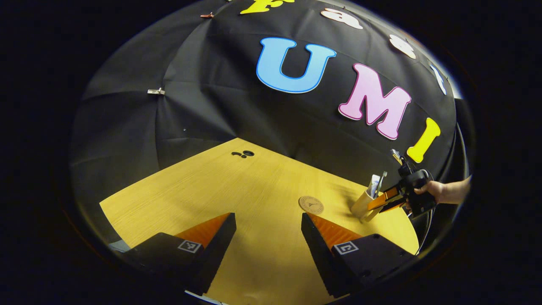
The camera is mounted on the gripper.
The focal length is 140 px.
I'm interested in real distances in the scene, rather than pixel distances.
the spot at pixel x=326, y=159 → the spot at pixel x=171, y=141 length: 83.1 centimeters
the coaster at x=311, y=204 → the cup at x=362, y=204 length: 19.8 centimeters
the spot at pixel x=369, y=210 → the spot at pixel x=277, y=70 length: 70.3 centimeters
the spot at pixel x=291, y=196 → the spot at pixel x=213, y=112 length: 58.5 centimeters
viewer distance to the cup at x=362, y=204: 37.2 centimeters
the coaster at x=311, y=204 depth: 39.7 centimeters
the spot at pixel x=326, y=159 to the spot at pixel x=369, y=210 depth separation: 33.5 centimeters
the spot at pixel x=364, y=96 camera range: 43.2 centimeters
